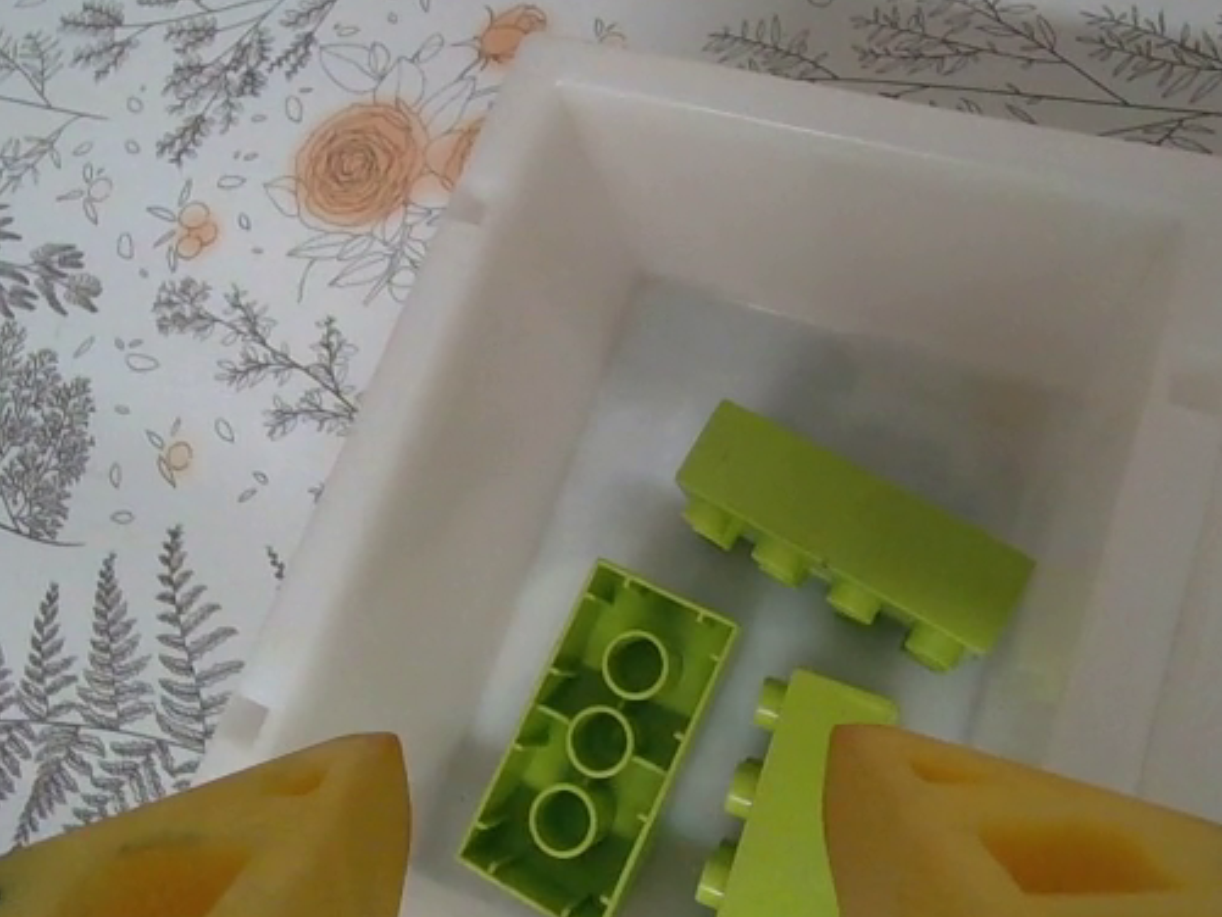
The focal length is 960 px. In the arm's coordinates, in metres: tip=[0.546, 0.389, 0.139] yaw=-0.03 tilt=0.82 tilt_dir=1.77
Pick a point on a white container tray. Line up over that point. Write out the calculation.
White container tray: pixel (440, 449)
Where the gripper would land: (722, 767)
Offset right in the image ≈ -0.040 m
Offset up in the image ≈ 0.051 m
Image right, in the arm's axes = (cos(yaw), sin(yaw)) = (cos(-0.03), sin(-0.03)) = (1.000, -0.030)
Image up, in the arm's axes = (-sin(yaw), cos(yaw)) = (0.030, 1.000)
Move = offset right × image right + offset up × image up = -0.040 × (1.000, -0.030) + 0.051 × (0.030, 1.000) = (-0.038, 0.052) m
Goal = tip + move = (0.546, 0.389) + (-0.038, 0.052) = (0.508, 0.441) m
Distance to move = √((-0.038)² + 0.052²) = 0.064 m
Already lined up (within 0.02 m)? 0.064 ≥ 0.02, so no
